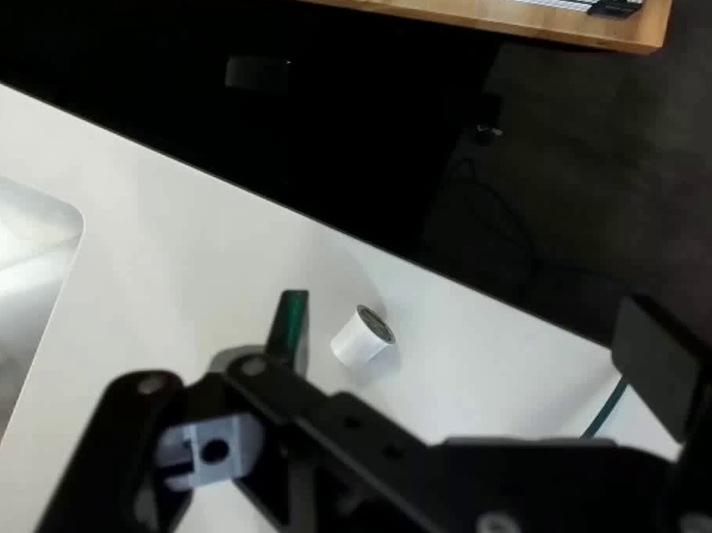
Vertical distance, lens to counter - 555 millimetres
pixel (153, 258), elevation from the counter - 0 millimetres
